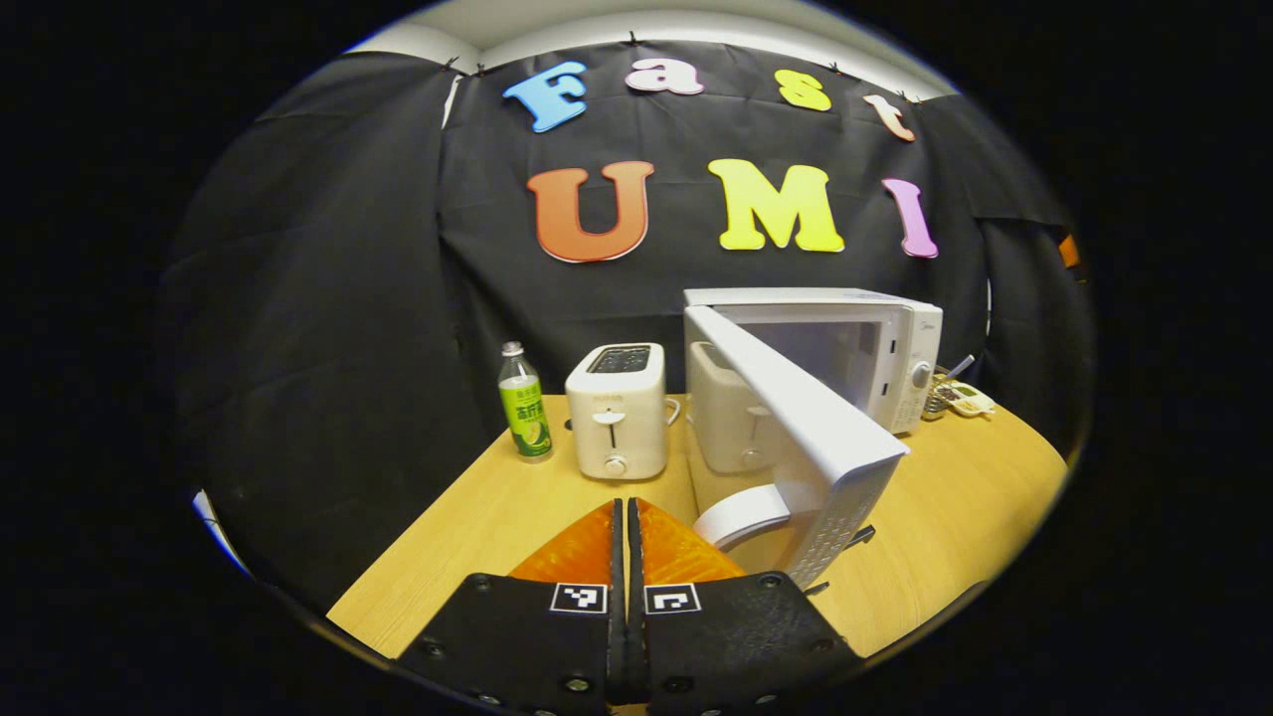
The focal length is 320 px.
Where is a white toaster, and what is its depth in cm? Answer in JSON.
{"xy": [618, 407], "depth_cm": 36.5}
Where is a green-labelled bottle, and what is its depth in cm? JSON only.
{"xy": [524, 403], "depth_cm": 42.3}
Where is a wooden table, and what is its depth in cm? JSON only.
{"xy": [477, 526], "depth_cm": 29.7}
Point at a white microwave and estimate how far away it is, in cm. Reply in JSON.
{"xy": [874, 338], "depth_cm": 36.2}
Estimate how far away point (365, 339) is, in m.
0.501
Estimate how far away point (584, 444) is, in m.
0.387
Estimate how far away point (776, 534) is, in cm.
11.4
